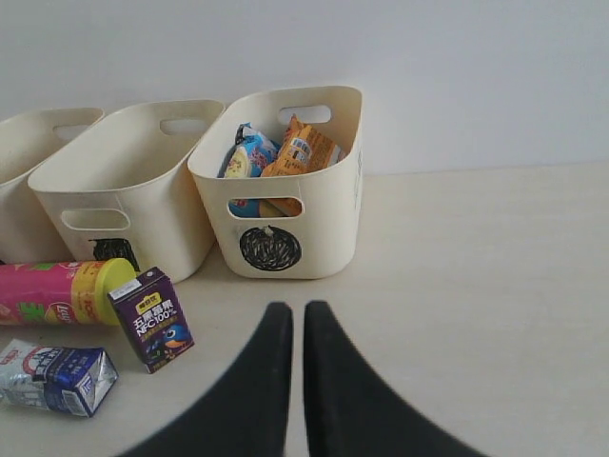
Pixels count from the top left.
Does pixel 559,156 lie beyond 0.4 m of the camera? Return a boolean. True
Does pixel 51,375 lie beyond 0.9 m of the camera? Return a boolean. False
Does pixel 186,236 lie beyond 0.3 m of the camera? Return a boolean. True
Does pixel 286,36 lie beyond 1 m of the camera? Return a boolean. False
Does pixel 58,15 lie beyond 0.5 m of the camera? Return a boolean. True
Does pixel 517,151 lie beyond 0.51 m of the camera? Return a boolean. True
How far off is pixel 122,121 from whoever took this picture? 0.665 m
